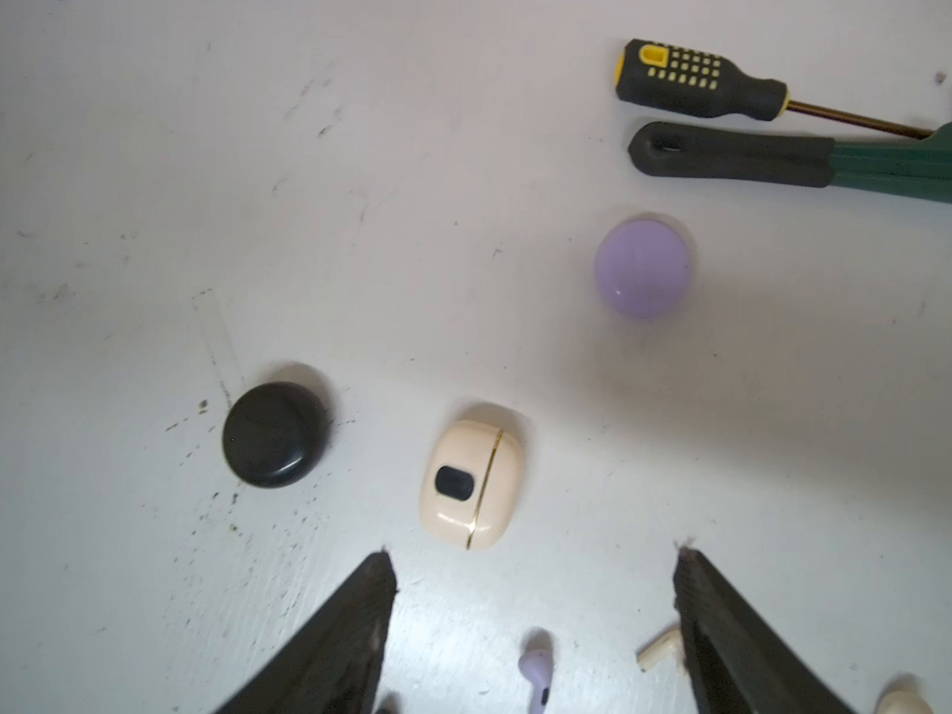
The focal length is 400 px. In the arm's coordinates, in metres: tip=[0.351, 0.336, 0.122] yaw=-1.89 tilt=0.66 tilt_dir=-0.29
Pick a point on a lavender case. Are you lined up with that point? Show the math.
Lavender case: at (643, 268)
Spot straight below the gripper: (533, 496)
Offset right in the image ≈ 0.056 m
Offset up in the image ≈ 0.107 m
Image right, in the arm's axes = (cos(yaw), sin(yaw)) = (cos(-1.89), sin(-1.89)) = (-0.314, -0.949)
Image up, in the arm's axes = (-sin(yaw), cos(yaw)) = (0.949, -0.314)
Move = offset right * image right + offset up * image up = 0.056 * (-0.314, -0.949) + 0.107 * (0.949, -0.314) = (0.084, -0.087) m
New position = tip + move = (0.351, 0.336) + (0.084, -0.087) = (0.435, 0.249) m
Length of the move = sqrt(0.084^2 + (-0.087)^2) = 0.121 m
Lined up (within 0.02 m)? 0.121 >= 0.02, so no
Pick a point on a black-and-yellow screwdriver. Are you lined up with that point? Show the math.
Black-and-yellow screwdriver: at (697, 81)
Spot straight below the gripper: (533, 496)
Offset right in the image ≈ 0.086 m
Offset up in the image ≈ 0.200 m
Image right, in the arm's axes = (cos(yaw), sin(yaw)) = (cos(-1.89), sin(-1.89)) = (-0.314, -0.949)
Image up, in the arm's axes = (-sin(yaw), cos(yaw)) = (0.949, -0.314)
Move = offset right * image right + offset up * image up = 0.086 * (-0.314, -0.949) + 0.200 * (0.949, -0.314) = (0.163, -0.144) m
New position = tip + move = (0.351, 0.336) + (0.163, -0.144) = (0.514, 0.192) m
Length of the move = sqrt(0.163^2 + (-0.144)^2) = 0.217 m
Lined up (within 0.02 m)? 0.217 >= 0.02, so no
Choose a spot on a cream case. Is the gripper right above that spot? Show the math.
Cream case: at (470, 484)
Spot straight below the gripper: (533, 496)
Offset right in the image ≈ -0.028 m
Offset up in the image ≈ 0.009 m
Image right, in the arm's axes = (cos(yaw), sin(yaw)) = (cos(-1.89), sin(-1.89)) = (-0.314, -0.949)
Image up, in the arm's axes = (-sin(yaw), cos(yaw)) = (0.949, -0.314)
Move = offset right * image right + offset up * image up = -0.028 * (-0.314, -0.949) + 0.009 * (0.949, -0.314) = (0.017, 0.024) m
New position = tip + move = (0.351, 0.336) + (0.017, 0.024) = (0.368, 0.360) m
Length of the move = sqrt(0.017^2 + 0.024^2) = 0.029 m
Lined up (within 0.02 m)? 0.029 >= 0.02, so no
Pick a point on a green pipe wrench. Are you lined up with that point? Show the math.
Green pipe wrench: at (938, 161)
Spot straight below the gripper: (533, 496)
Offset right in the image ≈ 0.211 m
Offset up in the image ≈ 0.160 m
Image right, in the arm's axes = (cos(yaw), sin(yaw)) = (cos(-1.89), sin(-1.89)) = (-0.314, -0.949)
Image up, in the arm's axes = (-sin(yaw), cos(yaw)) = (0.949, -0.314)
Move = offset right * image right + offset up * image up = 0.211 * (-0.314, -0.949) + 0.160 * (0.949, -0.314) = (0.086, -0.250) m
New position = tip + move = (0.351, 0.336) + (0.086, -0.250) = (0.437, 0.086) m
Length of the move = sqrt(0.086^2 + (-0.250)^2) = 0.264 m
Lined up (within 0.02 m)? 0.264 >= 0.02, so no
